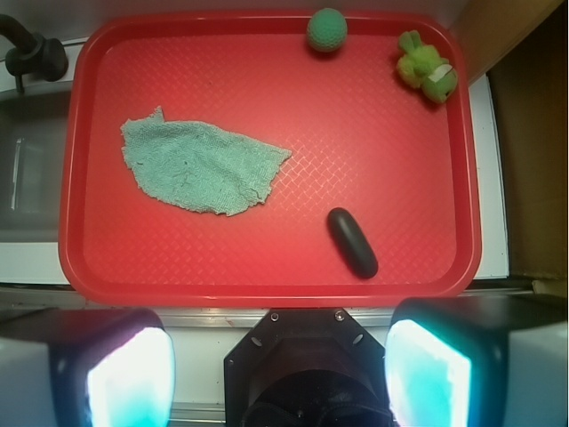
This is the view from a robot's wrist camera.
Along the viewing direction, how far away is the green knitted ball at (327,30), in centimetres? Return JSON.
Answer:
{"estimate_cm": 28.5}
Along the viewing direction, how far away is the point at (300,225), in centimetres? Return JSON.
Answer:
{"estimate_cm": 29.3}
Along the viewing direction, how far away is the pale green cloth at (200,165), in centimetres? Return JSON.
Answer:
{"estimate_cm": 29.7}
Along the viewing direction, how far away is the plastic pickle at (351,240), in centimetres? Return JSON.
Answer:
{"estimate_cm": 27.1}
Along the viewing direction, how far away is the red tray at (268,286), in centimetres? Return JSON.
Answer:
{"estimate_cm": 28.8}
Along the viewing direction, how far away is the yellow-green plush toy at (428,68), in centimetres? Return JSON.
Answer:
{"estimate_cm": 27.5}
